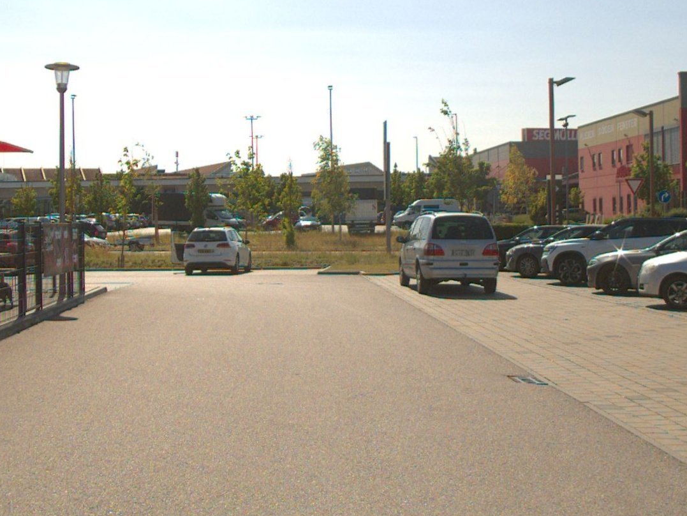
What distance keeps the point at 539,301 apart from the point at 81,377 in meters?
12.8

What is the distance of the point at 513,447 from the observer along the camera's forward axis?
7.27m

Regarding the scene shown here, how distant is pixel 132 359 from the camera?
35.7ft

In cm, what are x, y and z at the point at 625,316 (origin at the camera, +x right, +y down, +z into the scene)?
(467, 91, 1757)

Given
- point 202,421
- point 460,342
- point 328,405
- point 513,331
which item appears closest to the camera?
point 202,421

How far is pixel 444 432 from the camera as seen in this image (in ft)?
24.9

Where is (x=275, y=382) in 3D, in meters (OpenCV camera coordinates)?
(-0.63, 1.11, 9.64)

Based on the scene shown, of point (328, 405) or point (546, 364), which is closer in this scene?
point (328, 405)

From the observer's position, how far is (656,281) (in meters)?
19.2

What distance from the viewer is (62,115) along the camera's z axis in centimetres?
1860

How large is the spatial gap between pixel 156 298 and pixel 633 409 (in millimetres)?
12028

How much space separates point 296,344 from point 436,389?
3.49 metres

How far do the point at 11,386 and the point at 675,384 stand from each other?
6234 millimetres

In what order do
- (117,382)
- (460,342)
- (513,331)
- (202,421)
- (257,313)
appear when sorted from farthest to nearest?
1. (257,313)
2. (513,331)
3. (460,342)
4. (117,382)
5. (202,421)

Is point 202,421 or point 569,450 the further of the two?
point 202,421

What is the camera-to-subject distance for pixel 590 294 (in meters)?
22.3

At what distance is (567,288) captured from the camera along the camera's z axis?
80.0ft

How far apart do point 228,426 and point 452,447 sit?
1.65 metres

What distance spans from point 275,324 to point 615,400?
6.75m

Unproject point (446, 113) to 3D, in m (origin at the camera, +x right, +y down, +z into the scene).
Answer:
(4.15, -5.57, 41.72)

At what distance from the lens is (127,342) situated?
40.8 feet

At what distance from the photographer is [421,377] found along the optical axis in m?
10.3
